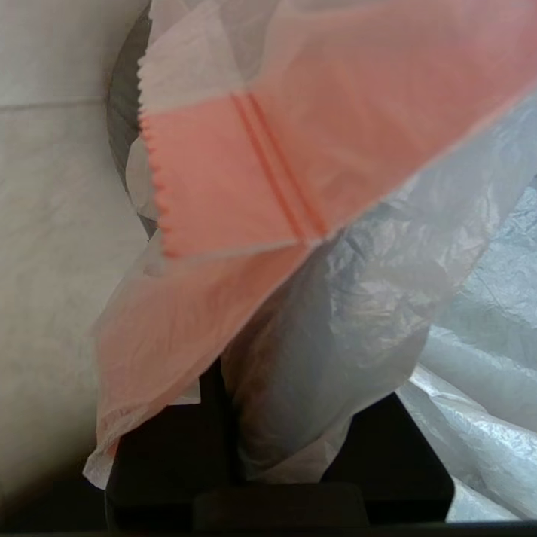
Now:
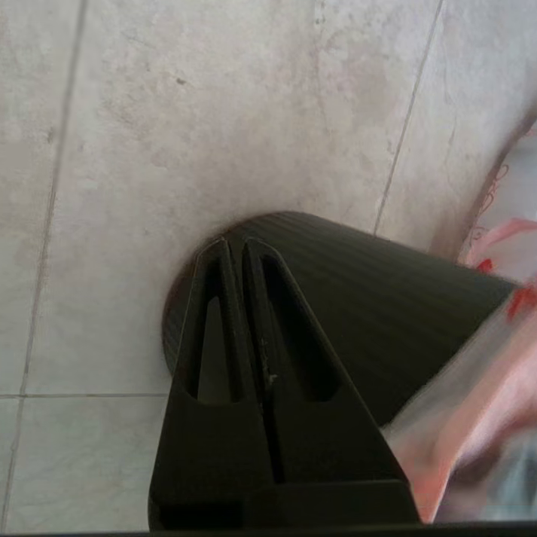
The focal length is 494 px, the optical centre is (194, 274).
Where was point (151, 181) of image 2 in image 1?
out of view
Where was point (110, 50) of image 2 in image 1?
out of view
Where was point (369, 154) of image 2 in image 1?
out of view
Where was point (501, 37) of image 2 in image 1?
out of view
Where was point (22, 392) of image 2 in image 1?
out of view
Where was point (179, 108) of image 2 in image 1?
out of view
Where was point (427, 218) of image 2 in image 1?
out of view
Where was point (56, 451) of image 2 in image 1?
out of view
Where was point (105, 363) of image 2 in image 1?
out of view
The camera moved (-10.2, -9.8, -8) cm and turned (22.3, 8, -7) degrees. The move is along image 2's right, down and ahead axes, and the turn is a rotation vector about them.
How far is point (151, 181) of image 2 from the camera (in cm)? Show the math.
Match in image 1: out of view, so can't triangulate
Depth by eye ≈ 37.0 cm
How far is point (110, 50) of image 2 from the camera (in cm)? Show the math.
Match in image 1: out of view, so can't triangulate
Depth by eye ≈ 33.4 cm
